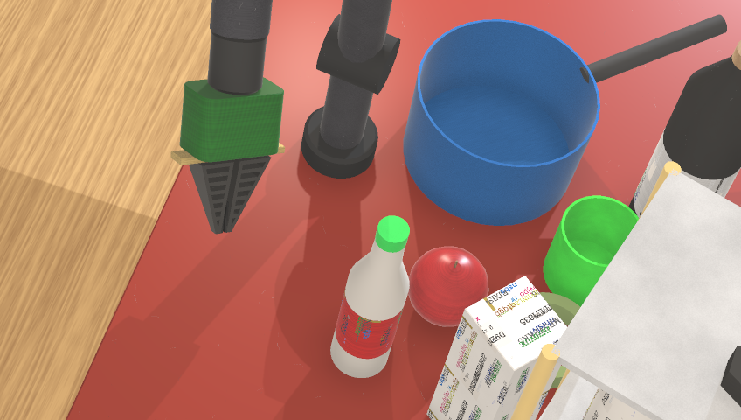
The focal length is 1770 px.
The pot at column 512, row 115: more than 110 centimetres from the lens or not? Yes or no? yes
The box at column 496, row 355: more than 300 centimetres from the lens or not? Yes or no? no
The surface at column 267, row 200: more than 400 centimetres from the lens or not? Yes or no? no
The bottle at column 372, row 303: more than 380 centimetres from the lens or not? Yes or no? no
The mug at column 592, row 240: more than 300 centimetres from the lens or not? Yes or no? no
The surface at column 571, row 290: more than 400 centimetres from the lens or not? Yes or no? no
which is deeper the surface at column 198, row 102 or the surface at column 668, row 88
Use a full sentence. Between the surface at column 198, row 102 and the surface at column 668, row 88, the object deeper in the scene is the surface at column 668, row 88.
